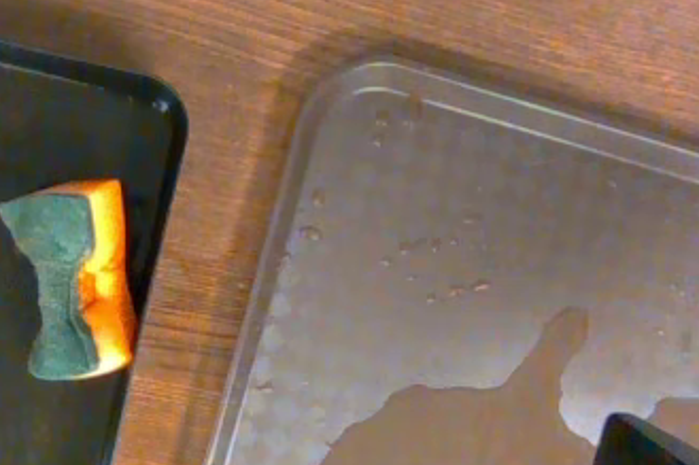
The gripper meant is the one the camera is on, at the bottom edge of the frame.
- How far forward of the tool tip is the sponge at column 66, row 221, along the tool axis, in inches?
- approximately 8.6 in
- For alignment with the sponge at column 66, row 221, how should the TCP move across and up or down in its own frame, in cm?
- left by 9.0 cm and down by 7.4 cm
